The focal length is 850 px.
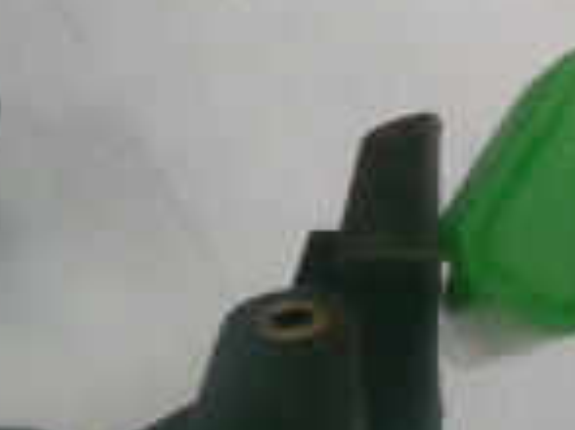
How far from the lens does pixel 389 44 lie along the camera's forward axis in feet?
1.319

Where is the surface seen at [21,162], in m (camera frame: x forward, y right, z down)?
(0.391, -0.111, -0.024)

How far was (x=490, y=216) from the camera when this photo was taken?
7.5cm

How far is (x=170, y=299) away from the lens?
32.4 cm

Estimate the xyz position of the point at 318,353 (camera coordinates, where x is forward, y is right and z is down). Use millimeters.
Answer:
(68, 3, 11)

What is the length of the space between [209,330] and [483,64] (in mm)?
172

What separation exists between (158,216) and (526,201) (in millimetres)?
289

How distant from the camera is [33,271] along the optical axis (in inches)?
13.64

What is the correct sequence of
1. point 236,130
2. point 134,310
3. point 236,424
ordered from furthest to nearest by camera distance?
point 236,130, point 134,310, point 236,424

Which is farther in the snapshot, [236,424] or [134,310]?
[134,310]

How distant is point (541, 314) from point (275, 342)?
24 millimetres

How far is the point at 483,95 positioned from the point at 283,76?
94mm

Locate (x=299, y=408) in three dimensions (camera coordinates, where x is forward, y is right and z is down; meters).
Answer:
(0.062, 0.001, 0.013)

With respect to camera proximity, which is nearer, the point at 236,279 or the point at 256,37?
the point at 236,279

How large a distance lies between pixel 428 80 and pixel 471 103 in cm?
2.6

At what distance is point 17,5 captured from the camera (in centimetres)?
48.0

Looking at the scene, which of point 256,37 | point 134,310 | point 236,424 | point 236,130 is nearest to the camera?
point 236,424

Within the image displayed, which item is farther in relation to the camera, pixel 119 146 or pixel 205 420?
pixel 119 146

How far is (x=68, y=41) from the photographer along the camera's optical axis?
17.68 inches

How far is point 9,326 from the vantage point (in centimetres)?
33.1

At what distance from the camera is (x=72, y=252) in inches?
13.77

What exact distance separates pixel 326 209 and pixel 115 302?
8.4 cm

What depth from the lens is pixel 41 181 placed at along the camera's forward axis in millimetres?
381
